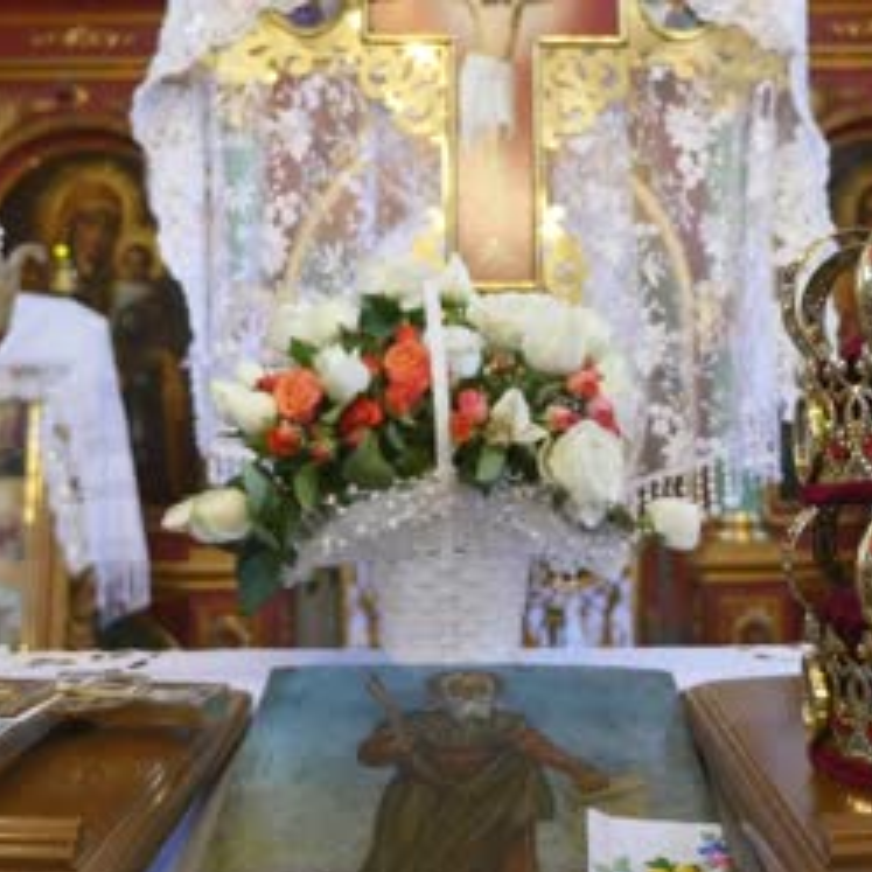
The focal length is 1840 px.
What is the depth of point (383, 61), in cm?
178.5
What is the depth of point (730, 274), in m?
1.845
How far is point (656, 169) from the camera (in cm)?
187.6
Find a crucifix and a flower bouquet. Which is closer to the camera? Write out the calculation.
Crucifix: at (5, 733), depth ≈ 91.4 cm
Flower bouquet: at (432, 453), depth ≈ 126.4 cm
Compare the depths: 91.4 < 126.4
Closer to the camera: crucifix
